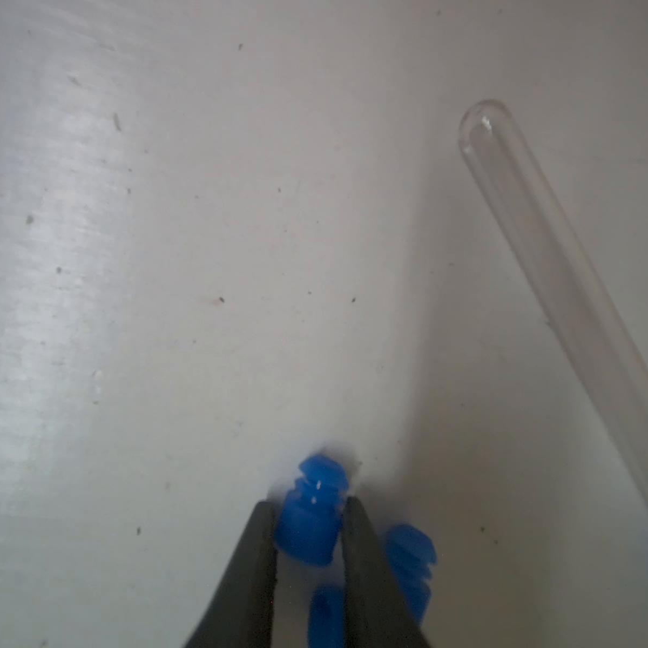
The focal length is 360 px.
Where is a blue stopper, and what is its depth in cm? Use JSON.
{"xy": [310, 514], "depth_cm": 9.0}
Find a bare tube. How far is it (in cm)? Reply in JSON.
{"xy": [566, 284], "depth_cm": 11.4}
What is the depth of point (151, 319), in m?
0.09
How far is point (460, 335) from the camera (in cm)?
10.8
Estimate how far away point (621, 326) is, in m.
0.12
